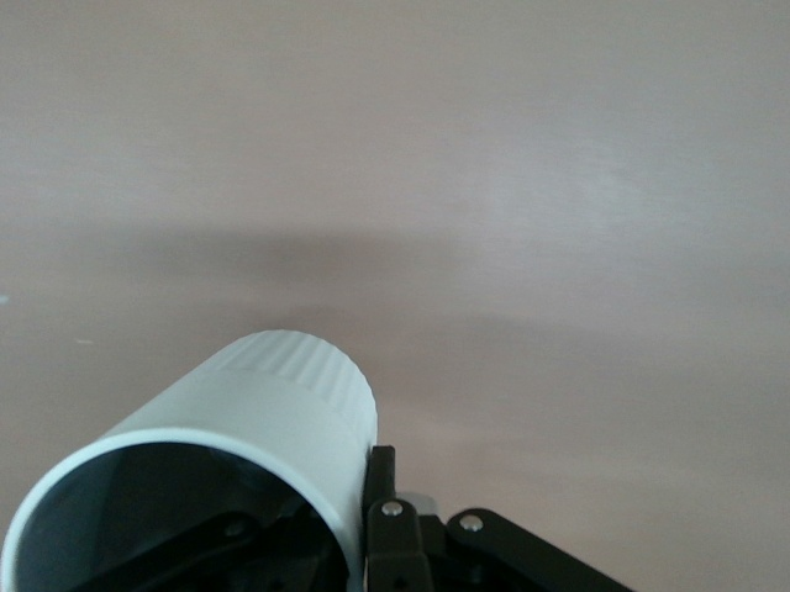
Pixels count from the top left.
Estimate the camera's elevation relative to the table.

It's 12.0 inches up.

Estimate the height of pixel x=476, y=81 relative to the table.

Its height is 0.0 inches.

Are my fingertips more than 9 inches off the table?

no

